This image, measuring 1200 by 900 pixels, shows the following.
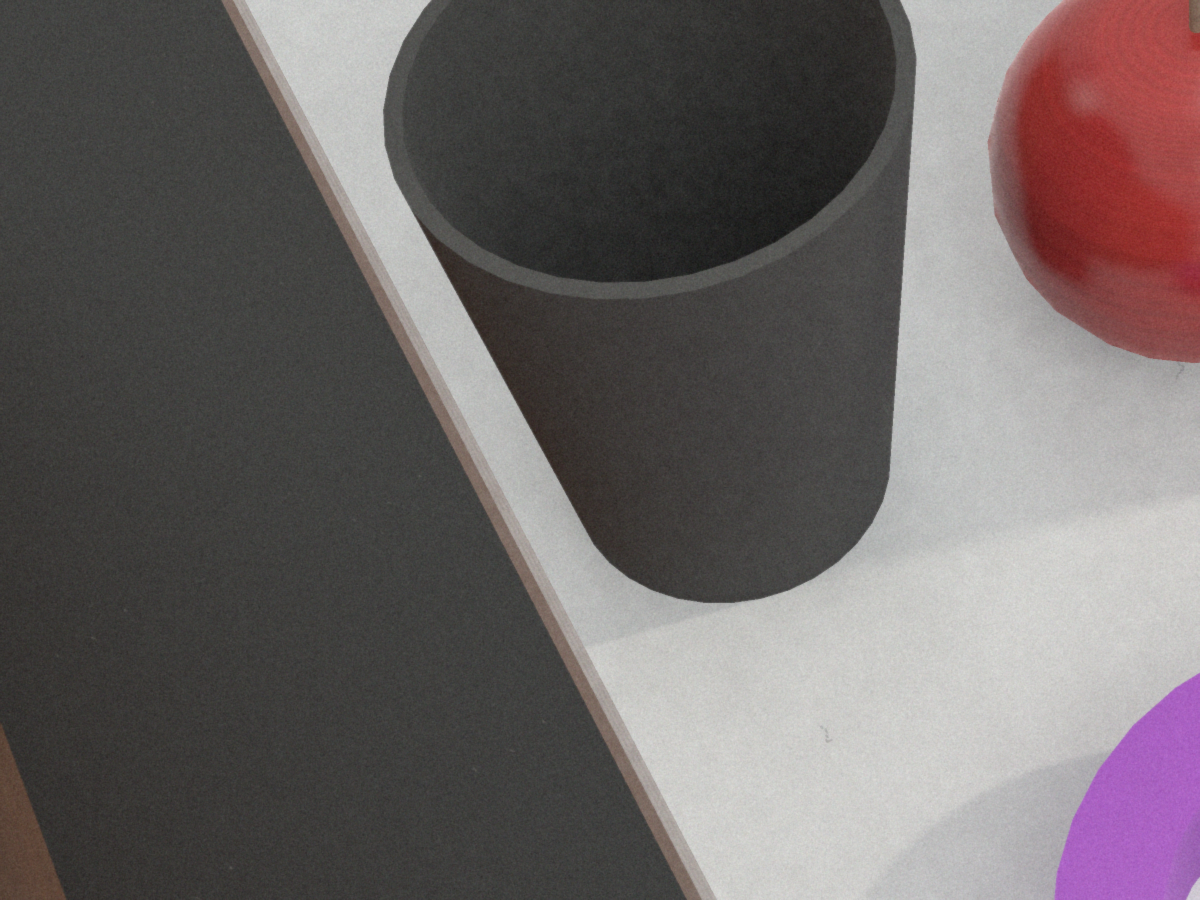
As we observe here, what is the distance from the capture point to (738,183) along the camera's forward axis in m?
0.52

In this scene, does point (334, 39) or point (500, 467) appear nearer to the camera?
point (500, 467)

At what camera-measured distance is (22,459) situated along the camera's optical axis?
1.68 meters

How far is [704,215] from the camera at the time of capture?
528 millimetres

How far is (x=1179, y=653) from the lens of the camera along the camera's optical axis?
0.50 m

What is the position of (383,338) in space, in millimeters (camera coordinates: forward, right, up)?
(1692, -121, 62)

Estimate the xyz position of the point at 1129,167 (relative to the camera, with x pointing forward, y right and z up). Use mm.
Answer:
(491, 86, 46)

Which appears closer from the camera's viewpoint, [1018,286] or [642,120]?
[642,120]

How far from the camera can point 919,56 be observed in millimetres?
588

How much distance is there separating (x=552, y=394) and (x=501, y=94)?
54 millimetres

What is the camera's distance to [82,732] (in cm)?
157.5

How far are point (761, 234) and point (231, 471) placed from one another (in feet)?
3.78

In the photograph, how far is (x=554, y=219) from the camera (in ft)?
1.69

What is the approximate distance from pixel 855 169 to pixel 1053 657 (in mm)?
89

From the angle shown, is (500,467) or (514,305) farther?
(500,467)

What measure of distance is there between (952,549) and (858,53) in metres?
0.10

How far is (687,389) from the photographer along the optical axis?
0.46 metres

